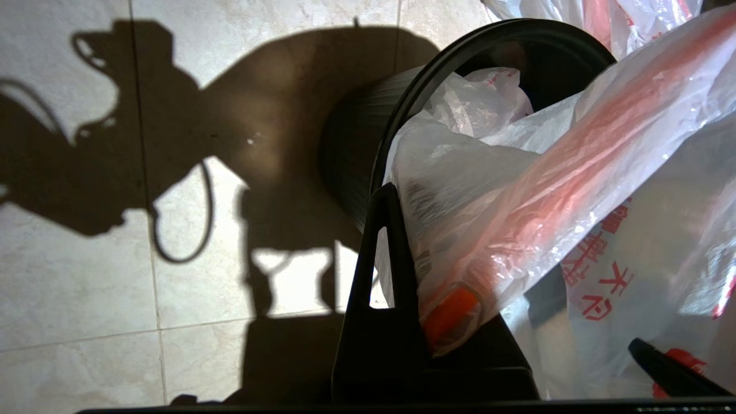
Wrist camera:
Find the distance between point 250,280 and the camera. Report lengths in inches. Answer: 19.8
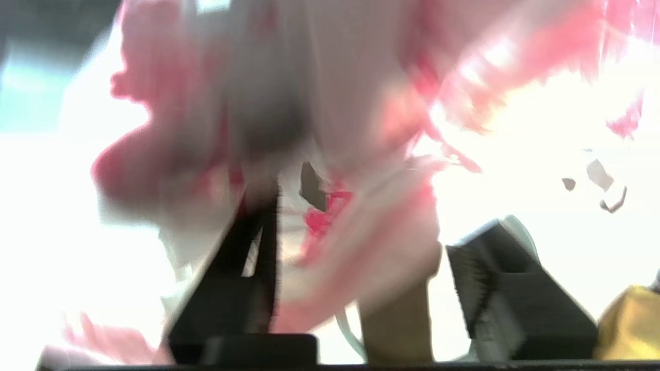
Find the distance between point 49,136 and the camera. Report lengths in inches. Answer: 11.8
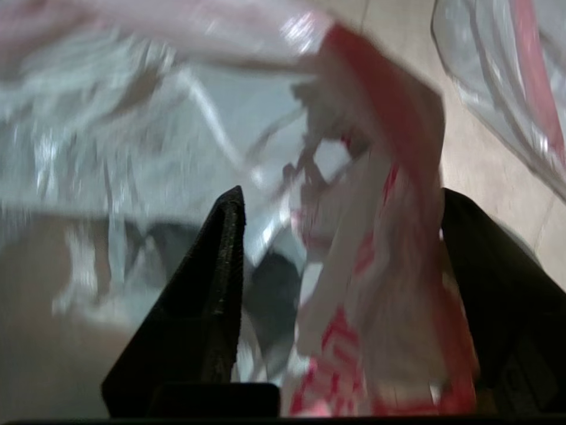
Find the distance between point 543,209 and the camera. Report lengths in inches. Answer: 18.4
